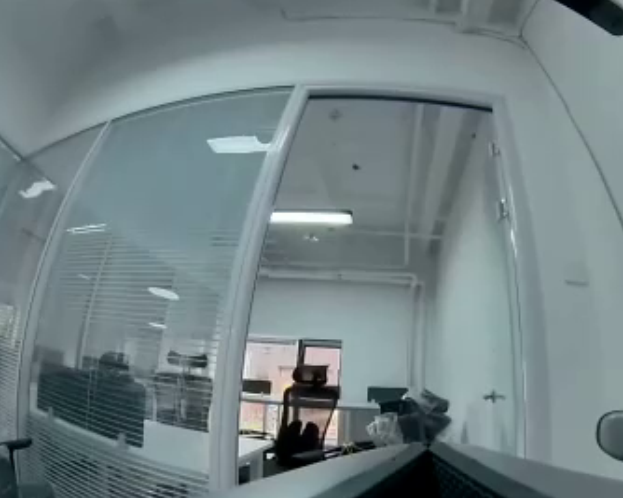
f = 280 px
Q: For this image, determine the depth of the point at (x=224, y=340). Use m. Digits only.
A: 0.92
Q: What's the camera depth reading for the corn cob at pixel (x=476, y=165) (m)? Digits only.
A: Can't see any corn cob
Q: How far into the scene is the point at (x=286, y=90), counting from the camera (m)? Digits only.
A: 1.47
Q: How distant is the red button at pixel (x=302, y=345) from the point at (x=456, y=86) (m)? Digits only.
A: Not visible
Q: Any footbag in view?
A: No
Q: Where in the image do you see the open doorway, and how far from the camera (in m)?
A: (x=373, y=280), 4.81 metres
